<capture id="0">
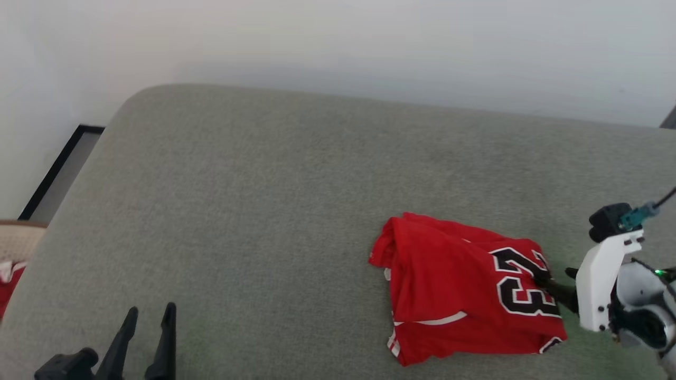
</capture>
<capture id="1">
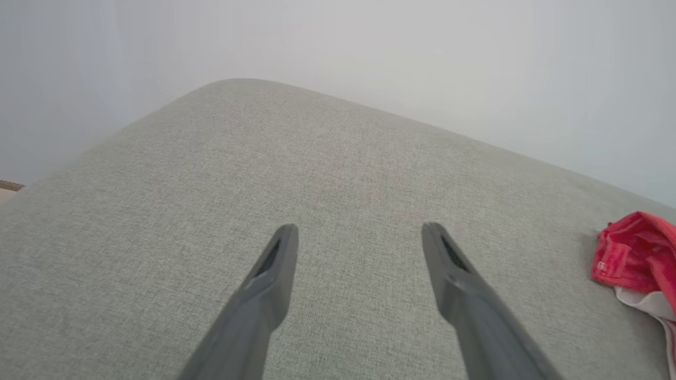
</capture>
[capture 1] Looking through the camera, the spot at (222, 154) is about 31.1 centimetres away.
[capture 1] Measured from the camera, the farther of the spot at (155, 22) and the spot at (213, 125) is the spot at (155, 22).
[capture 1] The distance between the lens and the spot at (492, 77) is 57.7 centimetres.
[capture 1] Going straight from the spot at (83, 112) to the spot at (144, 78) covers 16.0 centimetres.
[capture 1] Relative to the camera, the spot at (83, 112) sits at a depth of 72.8 centimetres.
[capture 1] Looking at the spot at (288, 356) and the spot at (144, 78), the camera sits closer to the spot at (288, 356).
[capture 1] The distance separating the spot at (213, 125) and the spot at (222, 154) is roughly 7.1 centimetres.
